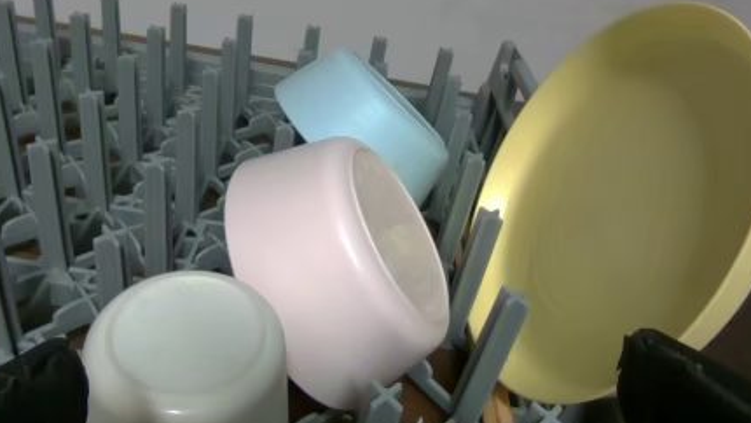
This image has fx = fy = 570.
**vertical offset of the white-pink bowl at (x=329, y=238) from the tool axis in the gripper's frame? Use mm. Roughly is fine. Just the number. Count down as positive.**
+44

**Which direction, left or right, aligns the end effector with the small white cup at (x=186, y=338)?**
left

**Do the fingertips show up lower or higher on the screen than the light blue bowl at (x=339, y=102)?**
lower

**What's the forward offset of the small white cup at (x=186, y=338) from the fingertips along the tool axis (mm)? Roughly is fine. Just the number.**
56

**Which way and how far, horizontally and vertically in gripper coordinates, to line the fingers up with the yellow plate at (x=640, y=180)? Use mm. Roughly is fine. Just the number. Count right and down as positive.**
+134, +48

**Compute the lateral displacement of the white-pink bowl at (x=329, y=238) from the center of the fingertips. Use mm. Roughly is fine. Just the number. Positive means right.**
-6

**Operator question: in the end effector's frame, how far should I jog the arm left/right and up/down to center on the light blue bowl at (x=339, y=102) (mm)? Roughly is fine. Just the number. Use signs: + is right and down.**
-3, +34

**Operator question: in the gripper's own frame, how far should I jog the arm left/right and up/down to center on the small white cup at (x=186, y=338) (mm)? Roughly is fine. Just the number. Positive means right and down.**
-47, +47

